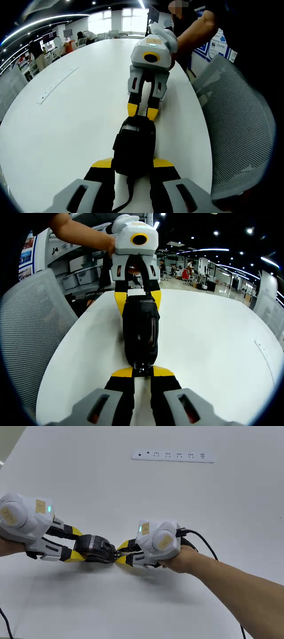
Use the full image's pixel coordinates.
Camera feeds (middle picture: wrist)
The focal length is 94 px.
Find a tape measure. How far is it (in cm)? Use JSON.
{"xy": [140, 328], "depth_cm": 10.7}
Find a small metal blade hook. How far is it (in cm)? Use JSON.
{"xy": [140, 368], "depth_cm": 10.9}
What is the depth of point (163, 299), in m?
0.350
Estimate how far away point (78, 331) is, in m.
0.193
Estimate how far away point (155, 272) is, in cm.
16.1
